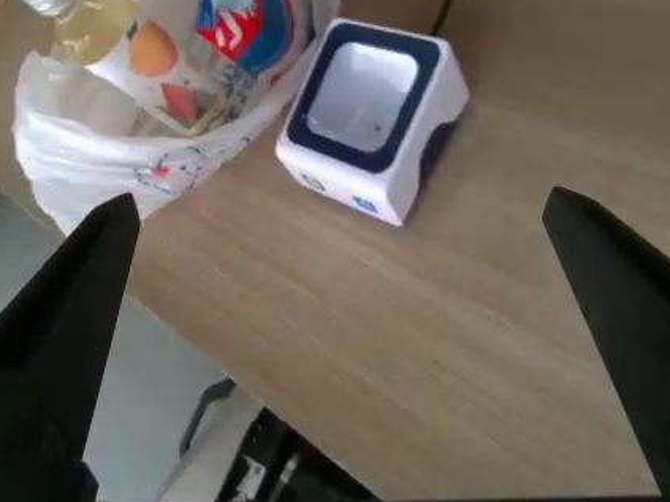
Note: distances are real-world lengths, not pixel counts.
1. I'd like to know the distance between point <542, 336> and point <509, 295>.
3.1 cm
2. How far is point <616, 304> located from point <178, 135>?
43.5 cm
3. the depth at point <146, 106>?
41.5 cm
